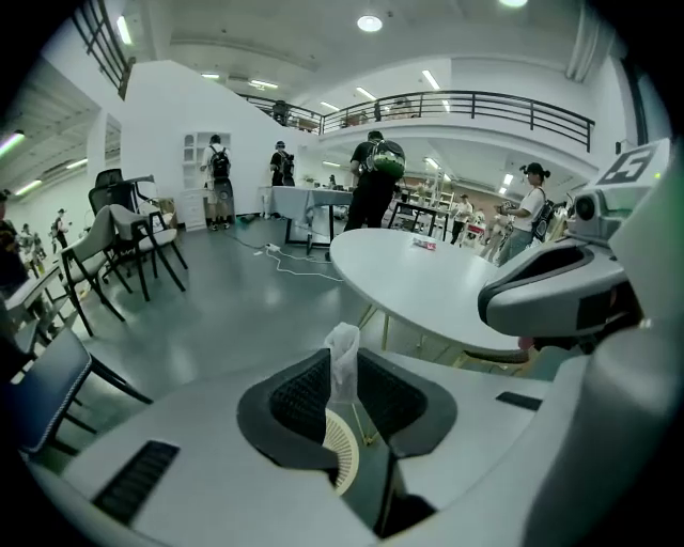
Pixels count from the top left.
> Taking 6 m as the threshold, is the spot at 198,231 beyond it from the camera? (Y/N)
N.
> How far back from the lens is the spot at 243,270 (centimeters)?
149.3 cm.
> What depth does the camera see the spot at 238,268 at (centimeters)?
151.1 cm.
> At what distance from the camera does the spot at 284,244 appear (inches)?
87.7 in.
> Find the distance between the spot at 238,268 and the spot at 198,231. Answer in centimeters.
203.8 cm.
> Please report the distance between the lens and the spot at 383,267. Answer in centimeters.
28.2 cm.
